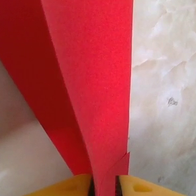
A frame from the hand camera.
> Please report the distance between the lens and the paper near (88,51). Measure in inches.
4.3 inches
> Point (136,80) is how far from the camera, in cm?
15.6 centimeters
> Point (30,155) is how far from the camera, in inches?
4.8 inches
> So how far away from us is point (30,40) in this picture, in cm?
9.4 centimeters
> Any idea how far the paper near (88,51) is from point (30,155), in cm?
5.4 centimeters
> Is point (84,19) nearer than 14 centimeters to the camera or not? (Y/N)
Y
